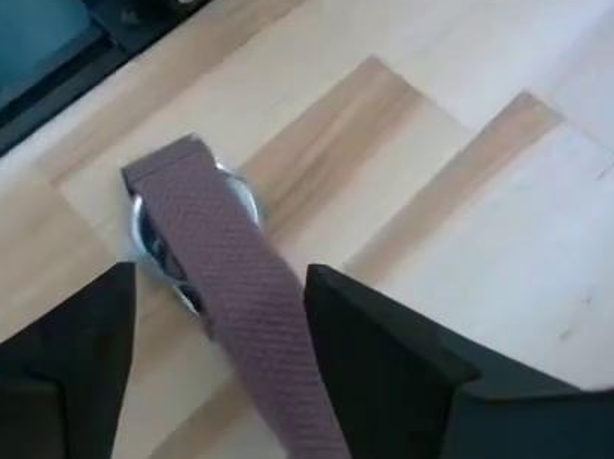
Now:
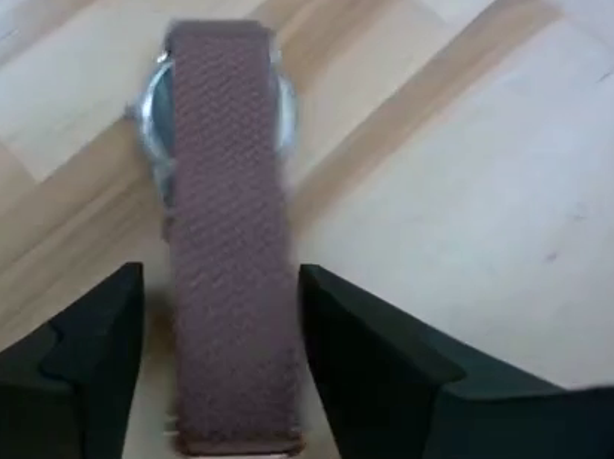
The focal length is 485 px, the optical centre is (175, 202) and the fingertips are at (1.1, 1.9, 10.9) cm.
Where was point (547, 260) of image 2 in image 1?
[560, 339]
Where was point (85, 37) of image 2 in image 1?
[159, 137]
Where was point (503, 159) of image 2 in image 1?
[517, 249]
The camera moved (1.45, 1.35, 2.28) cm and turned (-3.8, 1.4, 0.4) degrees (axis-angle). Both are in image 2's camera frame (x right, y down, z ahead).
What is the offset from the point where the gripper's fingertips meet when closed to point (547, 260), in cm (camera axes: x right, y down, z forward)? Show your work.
In image 1: (560, 339)
Lens distortion: small
Corrected for the turn = (560, 339) rotated by (3.8, -1.4, -0.4) degrees = (536, 300)
Parallax in y = 300 - 260 = 40 px
Pixels from centre = 300 - 202 = 98 px
Depth = (focal length * move down - pixels from centre * move ahead) / parallax = (485 * 1.35 - 98 * 2.28) / 40 = (654.75 - 223.44) / 40 = 431.31 / 40 = 10.8 cm
Right of the camera = (x - centre x) * depth / focal length = (547 - 175) * 10.8 / 485 = 8.3 cm
Down from the camera = (y - centre y) * depth / focal length = (260 - 202) * 10.8 / 485 = 1.3 cm
From the fingertips = (right, down, depth) - fingertips = (8.3, 1.3, 10.8) - (1.1, 1.9, 10.9) = (7.2, -0.6, -0.1) cm
Between the fingers? no
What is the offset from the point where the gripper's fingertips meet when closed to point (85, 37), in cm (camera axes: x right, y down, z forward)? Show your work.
In image 1: (159, 137)
Lens distortion: small
Corrected for the turn = (159, 137) rotated by (3.8, -1.4, -0.4) degrees = (146, 104)
Parallax in y = 104 - 37 = 67 px
Pixels from centre = 104 - 202 = -98 px
Depth = (focal length * move down - pixels from centre * move ahead) / parallax = (485 * 1.35 - (-98) * 2.28) / 67 = (654.75 - (-223.44)) / 67 = 878.19 / 67 = 13.1 cm
Right of the camera = (x - centre x) * depth / focal length = (85 - 175) * 13.1 / 485 = -2.4 cm
Down from the camera = (y - centre y) * depth / focal length = (37 - 202) * 13.1 / 485 = -4.5 cm
From the fingertips = (right, down, depth) - fingertips = (-2.4, -4.5, 13.1) - (1.1, 1.9, 10.9) = (-3.5, -6.4, 2.2) cm
Between the fingers? no
